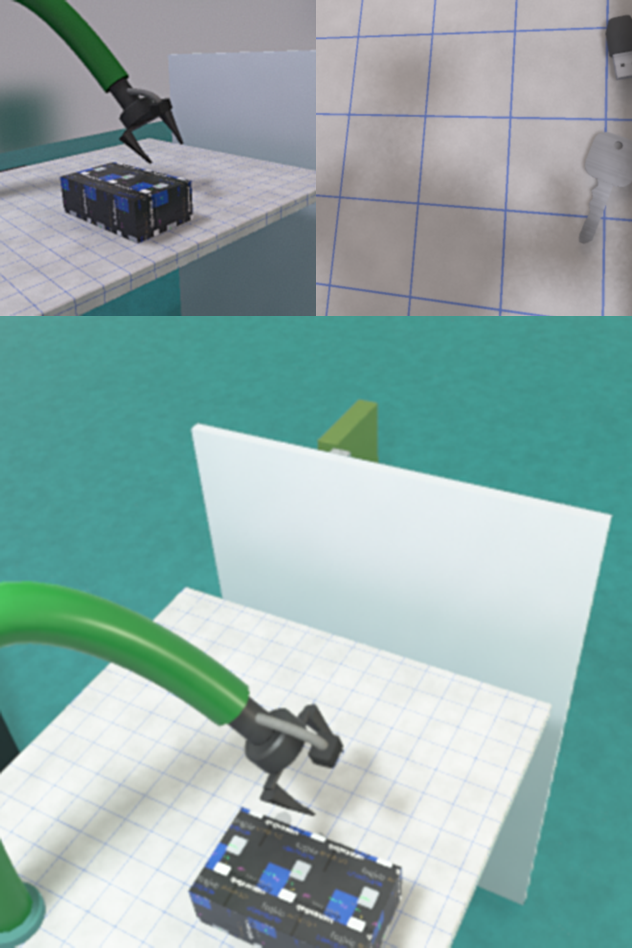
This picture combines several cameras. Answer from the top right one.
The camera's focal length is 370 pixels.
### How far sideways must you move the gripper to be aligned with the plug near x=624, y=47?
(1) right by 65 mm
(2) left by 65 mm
(1) right by 65 mm

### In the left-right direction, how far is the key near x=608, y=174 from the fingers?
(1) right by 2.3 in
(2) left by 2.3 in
(1) right by 2.3 in

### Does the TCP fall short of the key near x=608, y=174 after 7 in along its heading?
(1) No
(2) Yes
(1) No

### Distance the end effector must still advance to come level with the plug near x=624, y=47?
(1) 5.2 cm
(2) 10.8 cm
(2) 10.8 cm

